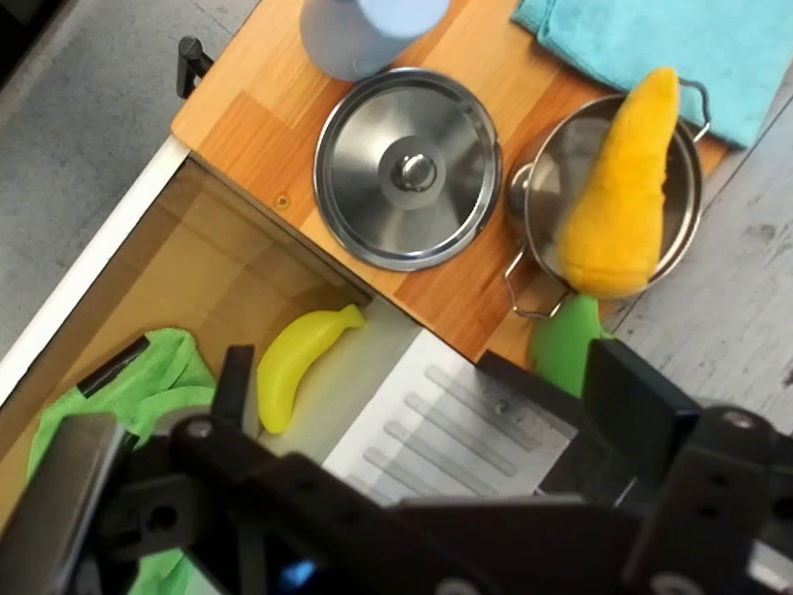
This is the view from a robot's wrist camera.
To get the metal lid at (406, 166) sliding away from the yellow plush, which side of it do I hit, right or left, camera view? Right.
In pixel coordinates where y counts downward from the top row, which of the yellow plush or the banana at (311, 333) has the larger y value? The banana.
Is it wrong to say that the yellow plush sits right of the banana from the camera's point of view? No.
